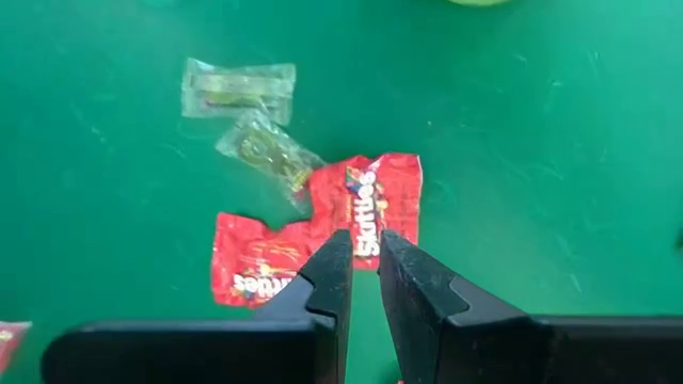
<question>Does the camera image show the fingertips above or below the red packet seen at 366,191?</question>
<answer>Below</answer>
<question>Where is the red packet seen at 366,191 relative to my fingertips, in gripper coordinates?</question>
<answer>0.3 inches to the right / 1.0 inches down / 4.7 inches forward</answer>
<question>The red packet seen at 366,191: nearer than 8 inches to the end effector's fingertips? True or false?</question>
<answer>True</answer>
